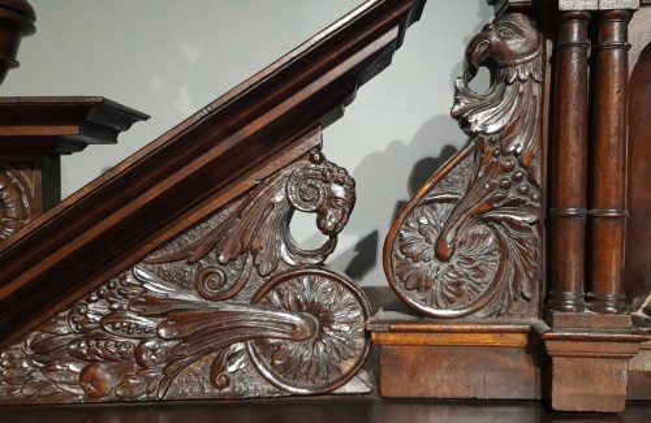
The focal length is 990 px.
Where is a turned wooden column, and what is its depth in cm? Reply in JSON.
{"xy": [608, 164], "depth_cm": 110.0}
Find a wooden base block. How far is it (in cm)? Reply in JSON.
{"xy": [457, 359], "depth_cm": 114.5}
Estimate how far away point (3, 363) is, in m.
1.158
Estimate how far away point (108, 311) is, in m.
1.164
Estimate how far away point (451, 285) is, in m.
1.150
